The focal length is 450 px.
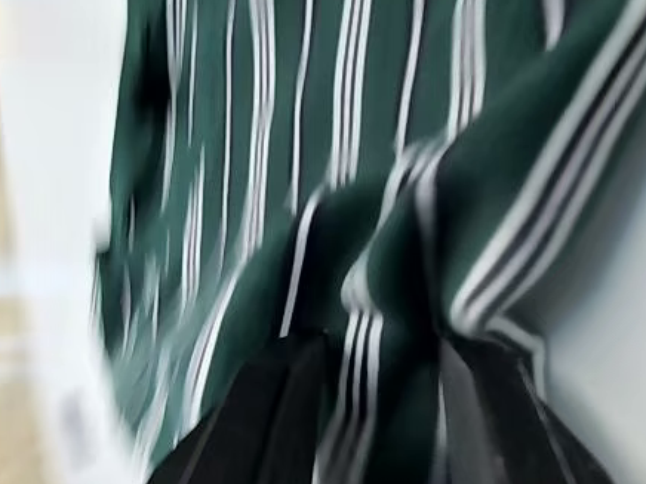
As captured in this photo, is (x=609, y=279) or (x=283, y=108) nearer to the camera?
(x=609, y=279)

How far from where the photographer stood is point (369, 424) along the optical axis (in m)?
0.09

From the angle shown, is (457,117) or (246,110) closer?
(457,117)

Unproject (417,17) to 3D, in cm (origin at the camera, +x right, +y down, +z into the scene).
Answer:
(2.2, -5.1, 10.7)

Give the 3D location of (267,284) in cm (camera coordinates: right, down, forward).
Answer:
(-1.3, 1.1, 10.9)

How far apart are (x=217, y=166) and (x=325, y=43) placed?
0.234ft

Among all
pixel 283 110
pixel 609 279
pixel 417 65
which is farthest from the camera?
pixel 283 110

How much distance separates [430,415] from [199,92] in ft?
0.53

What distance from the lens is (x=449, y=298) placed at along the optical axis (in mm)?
81

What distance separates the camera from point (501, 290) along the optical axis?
7.8cm

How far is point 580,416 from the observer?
0.07m

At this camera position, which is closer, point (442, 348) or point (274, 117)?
point (442, 348)

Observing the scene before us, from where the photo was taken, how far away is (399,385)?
0.279ft

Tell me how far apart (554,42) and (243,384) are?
0.259 ft

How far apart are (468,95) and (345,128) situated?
38 mm

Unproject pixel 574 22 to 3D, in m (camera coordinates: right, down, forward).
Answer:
(0.044, -0.038, 0.079)

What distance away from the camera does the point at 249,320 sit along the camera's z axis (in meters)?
0.10

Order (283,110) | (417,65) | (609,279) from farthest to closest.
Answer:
(283,110) → (417,65) → (609,279)

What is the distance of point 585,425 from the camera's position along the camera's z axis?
7.0 cm

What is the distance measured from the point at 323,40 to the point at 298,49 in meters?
0.01

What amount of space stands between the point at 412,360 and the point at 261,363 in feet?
0.10

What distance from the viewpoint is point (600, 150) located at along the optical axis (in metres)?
0.08

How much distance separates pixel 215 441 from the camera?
62 millimetres
